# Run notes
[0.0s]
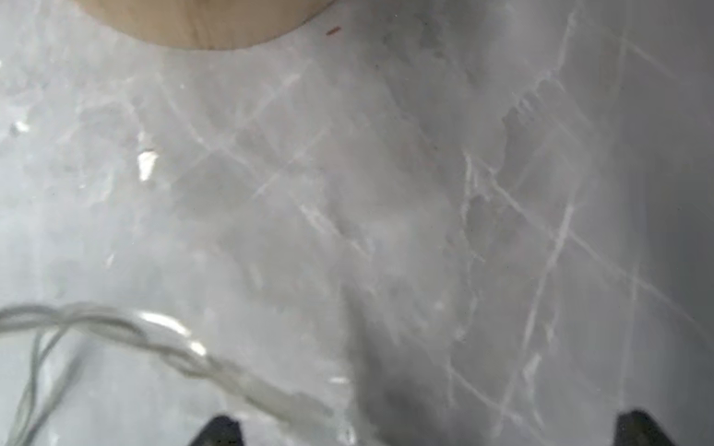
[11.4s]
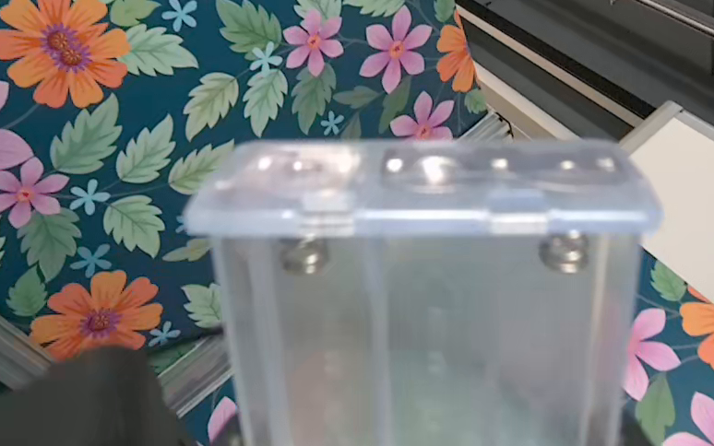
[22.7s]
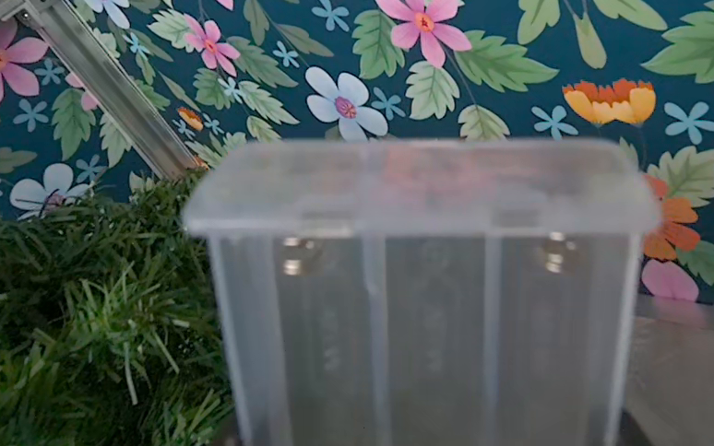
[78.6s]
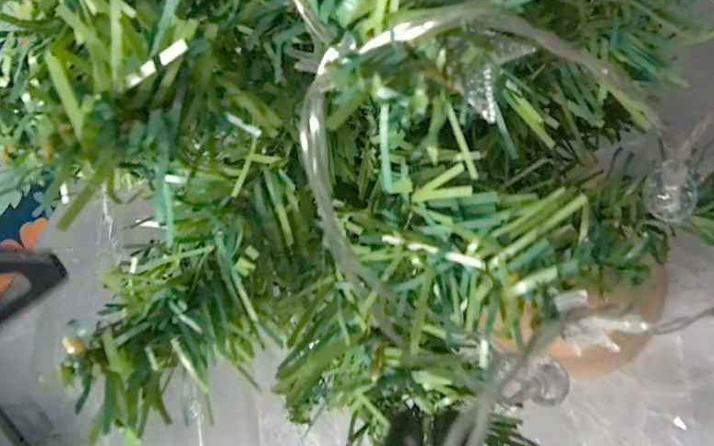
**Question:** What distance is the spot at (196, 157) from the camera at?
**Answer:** Looks like 14.3 centimetres.

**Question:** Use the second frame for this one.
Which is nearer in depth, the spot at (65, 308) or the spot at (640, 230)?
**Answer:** The spot at (640, 230), by the look of it.

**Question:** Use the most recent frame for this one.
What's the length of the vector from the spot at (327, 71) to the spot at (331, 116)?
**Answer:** Around 0.9 centimetres.

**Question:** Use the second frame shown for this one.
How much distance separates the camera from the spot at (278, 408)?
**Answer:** It's 8.3 centimetres away.

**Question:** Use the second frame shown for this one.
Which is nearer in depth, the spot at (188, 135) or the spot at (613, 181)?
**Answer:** The spot at (613, 181) sits closer.

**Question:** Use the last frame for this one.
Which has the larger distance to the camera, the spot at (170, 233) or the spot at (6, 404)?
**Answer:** The spot at (6, 404).

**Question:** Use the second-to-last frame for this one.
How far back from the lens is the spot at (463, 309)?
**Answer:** The spot at (463, 309) sits about 7.4 centimetres away.

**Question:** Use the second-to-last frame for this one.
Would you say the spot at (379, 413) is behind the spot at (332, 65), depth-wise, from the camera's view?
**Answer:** No.

